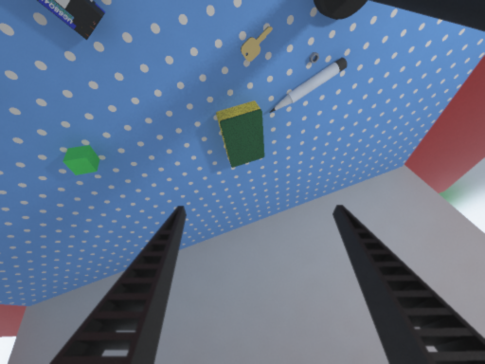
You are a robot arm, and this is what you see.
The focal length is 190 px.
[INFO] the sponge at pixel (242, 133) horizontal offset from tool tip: 0.6 centimetres left
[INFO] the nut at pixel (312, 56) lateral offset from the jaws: 10.2 centimetres right
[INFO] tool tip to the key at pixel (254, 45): 26.3 centimetres
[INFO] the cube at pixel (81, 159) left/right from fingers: 24.6 centimetres left
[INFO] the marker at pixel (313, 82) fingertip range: 30.7 centimetres
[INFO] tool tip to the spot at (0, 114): 35.8 centimetres
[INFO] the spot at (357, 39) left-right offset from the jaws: 17.7 centimetres right
